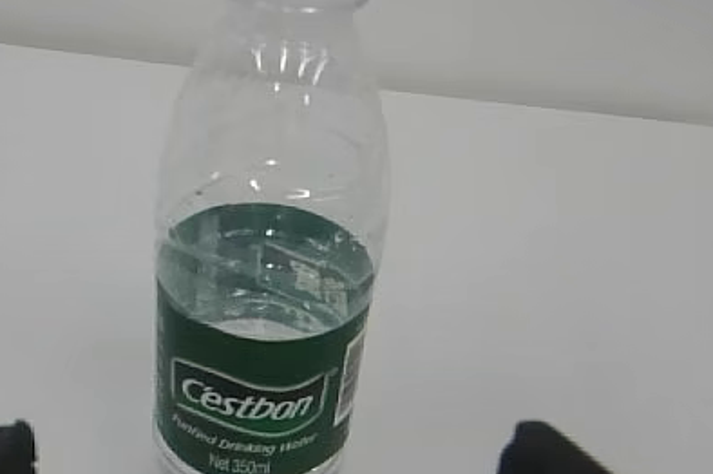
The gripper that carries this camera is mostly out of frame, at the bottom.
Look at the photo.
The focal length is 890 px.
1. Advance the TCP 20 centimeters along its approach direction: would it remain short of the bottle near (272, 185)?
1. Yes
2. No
2
